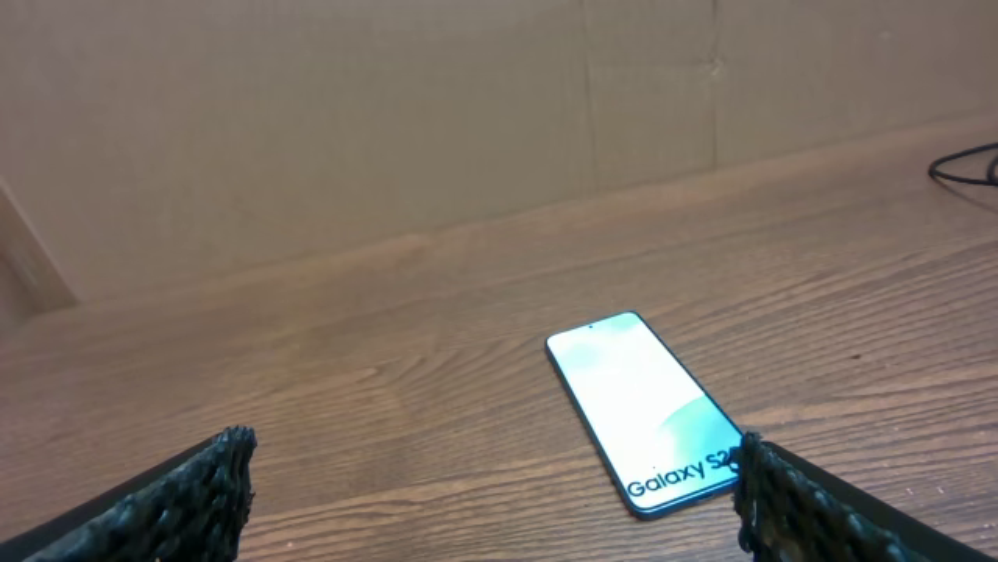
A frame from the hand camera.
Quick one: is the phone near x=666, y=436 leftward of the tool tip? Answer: no
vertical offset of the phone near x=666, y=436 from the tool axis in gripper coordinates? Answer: down by 13.1 centimeters
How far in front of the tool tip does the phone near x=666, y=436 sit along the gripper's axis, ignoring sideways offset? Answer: 14.7 centimeters
